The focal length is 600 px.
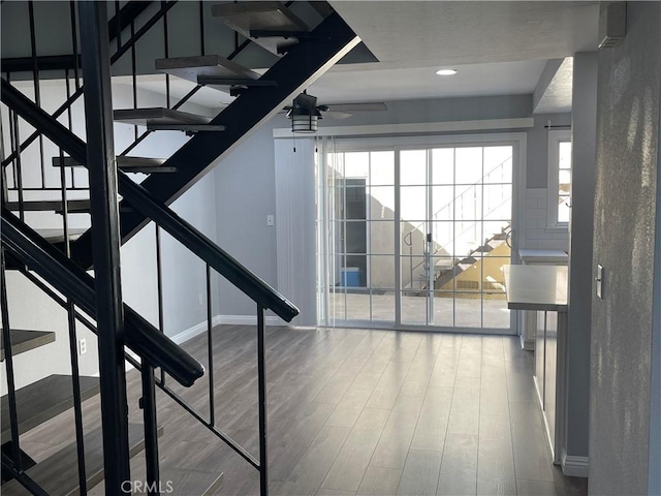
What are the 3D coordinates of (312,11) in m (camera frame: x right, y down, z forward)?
(-0.09, -1.18, 2.99)

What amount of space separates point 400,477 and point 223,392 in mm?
1853

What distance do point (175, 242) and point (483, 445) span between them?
12.0 feet

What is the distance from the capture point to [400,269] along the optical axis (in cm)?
656

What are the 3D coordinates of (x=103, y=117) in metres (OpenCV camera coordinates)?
(-0.45, -0.26, 1.19)

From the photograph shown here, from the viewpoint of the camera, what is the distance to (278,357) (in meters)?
5.54

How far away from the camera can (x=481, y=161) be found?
20.4ft

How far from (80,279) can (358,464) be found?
2.43m

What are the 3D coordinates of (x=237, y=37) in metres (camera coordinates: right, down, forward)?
(-0.48, -1.09, 3.09)

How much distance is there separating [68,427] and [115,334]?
3.14m

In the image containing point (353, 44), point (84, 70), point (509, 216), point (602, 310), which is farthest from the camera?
point (509, 216)

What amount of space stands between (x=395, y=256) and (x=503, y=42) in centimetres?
400

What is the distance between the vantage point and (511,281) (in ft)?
13.2

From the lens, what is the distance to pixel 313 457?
3.41 meters

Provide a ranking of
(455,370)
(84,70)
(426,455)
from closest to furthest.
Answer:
1. (84,70)
2. (426,455)
3. (455,370)

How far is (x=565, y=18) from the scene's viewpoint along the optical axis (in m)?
2.30

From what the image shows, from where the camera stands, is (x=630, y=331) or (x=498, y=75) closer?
(x=630, y=331)

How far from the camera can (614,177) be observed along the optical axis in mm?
2027

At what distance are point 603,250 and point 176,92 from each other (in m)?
4.57

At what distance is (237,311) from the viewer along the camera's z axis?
7020mm

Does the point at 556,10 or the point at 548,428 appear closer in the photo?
the point at 556,10

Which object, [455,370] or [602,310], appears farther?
[455,370]

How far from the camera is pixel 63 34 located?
338cm
